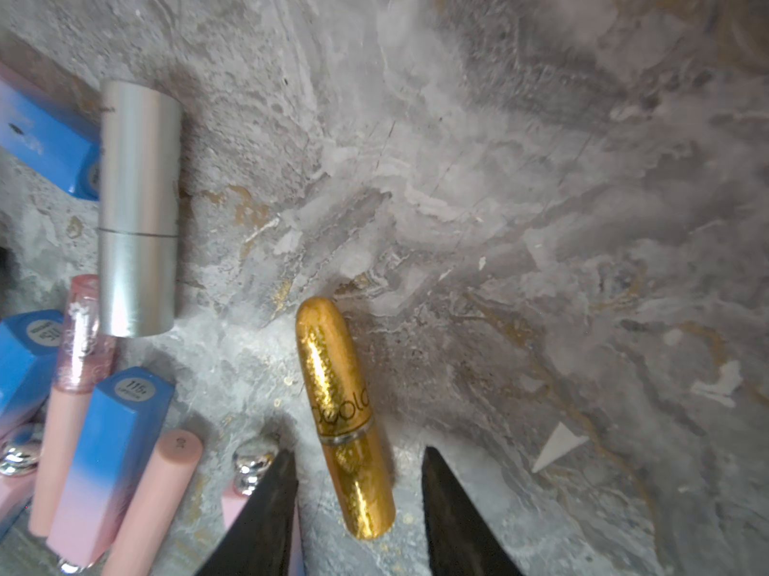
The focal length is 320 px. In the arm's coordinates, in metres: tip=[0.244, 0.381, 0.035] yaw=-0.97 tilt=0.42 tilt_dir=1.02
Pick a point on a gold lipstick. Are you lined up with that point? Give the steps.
Gold lipstick: pixel (341, 414)
Spot straight below the gripper: (366, 461)
Gap right in the image ≈ -0.007 m
Gap up in the image ≈ 0.015 m
Image right, in the arm's axes = (cos(yaw), sin(yaw)) = (cos(-0.97), sin(-0.97)) = (0.565, -0.825)
Image up, in the arm's axes = (-sin(yaw), cos(yaw)) = (0.825, 0.565)
Move = gap right × image right + gap up × image up = -0.007 × (0.565, -0.825) + 0.015 × (0.825, 0.565) = (0.008, 0.014) m
Goal = tip + move = (0.244, 0.381) + (0.008, 0.014) = (0.252, 0.395) m
Length of the move = √(0.008² + 0.014²) = 0.016 m
Lined up (within 0.02 m)? 0.016 < 0.02, so yes
